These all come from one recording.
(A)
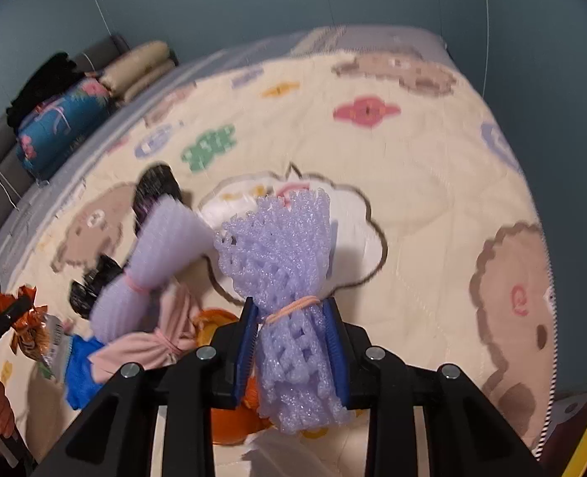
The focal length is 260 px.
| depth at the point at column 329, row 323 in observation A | 10 cm |
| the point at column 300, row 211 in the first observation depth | 16 cm |
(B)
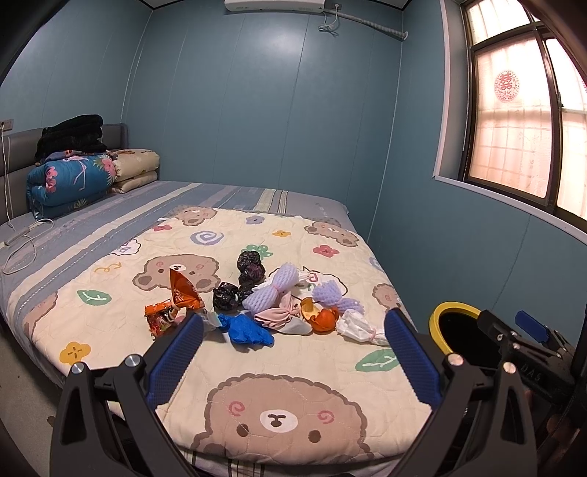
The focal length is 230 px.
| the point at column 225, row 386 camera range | 27 cm |
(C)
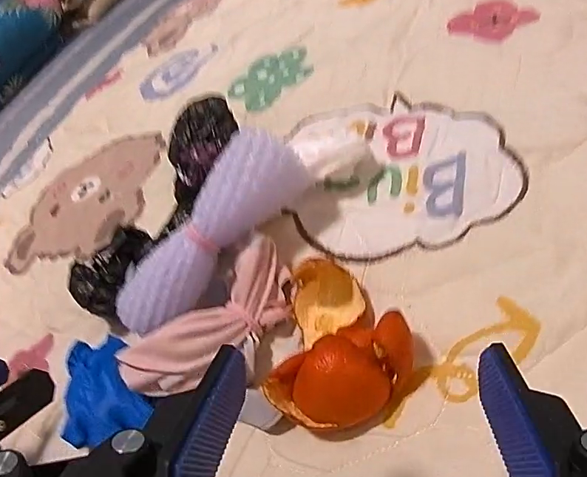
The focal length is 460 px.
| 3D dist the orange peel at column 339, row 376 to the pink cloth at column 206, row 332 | 10 cm |
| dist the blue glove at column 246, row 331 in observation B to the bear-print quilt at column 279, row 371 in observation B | 9 cm |
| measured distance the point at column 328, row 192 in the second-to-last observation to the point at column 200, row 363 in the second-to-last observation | 175 cm |
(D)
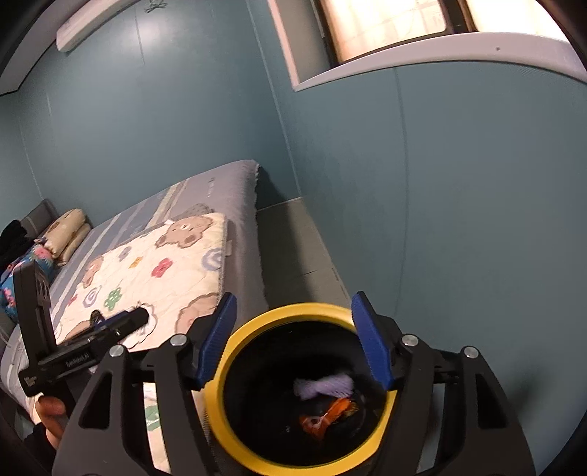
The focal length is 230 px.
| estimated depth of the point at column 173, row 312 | 43 cm |
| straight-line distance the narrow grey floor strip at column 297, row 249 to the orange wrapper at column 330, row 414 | 103 cm |
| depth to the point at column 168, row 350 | 7 cm |
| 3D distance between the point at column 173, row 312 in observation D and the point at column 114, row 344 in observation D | 35 cm |
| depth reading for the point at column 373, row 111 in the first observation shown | 29 cm |
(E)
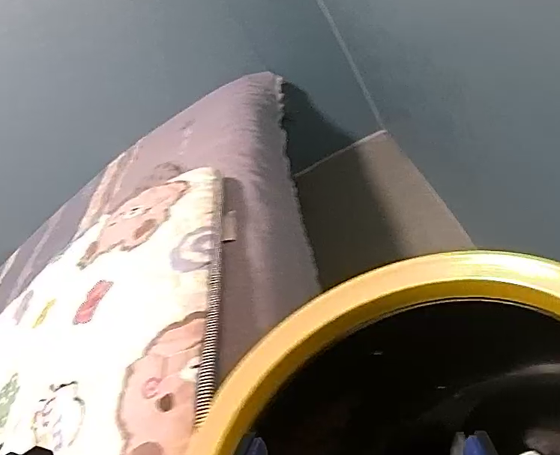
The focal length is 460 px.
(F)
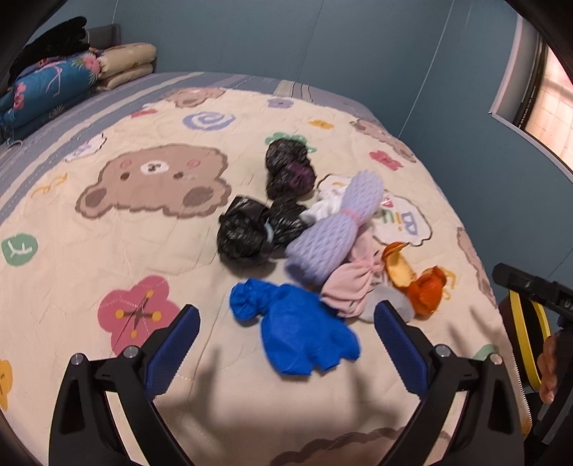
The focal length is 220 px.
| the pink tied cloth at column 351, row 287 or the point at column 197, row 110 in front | the pink tied cloth at column 351, row 287 |
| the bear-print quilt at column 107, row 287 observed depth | 15 cm |
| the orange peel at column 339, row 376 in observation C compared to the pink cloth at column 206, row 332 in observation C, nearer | the orange peel |
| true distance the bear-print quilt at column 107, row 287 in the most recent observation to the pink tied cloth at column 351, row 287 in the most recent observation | 23 cm |
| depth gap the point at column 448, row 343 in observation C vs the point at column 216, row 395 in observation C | 10 cm |
